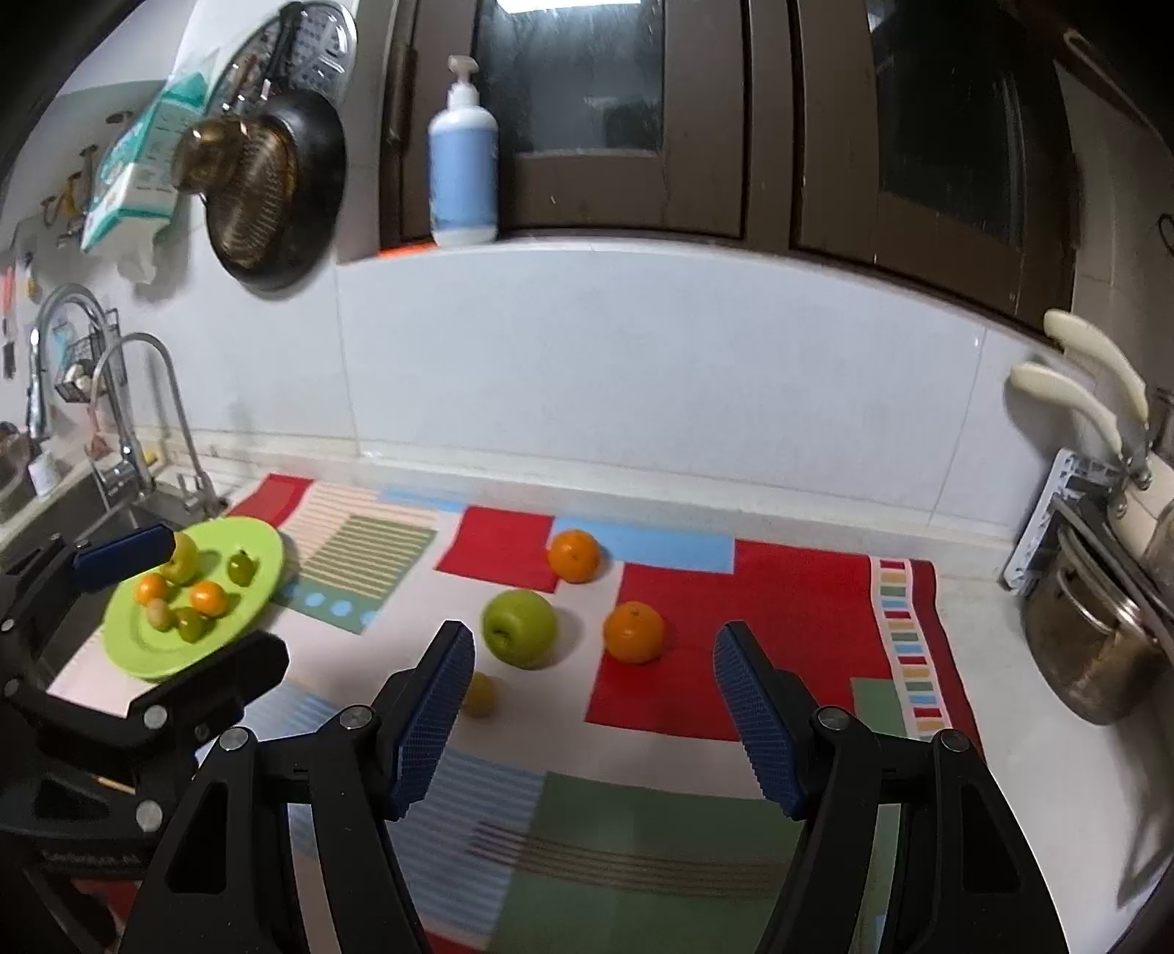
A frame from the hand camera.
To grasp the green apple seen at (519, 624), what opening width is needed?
4.7 cm

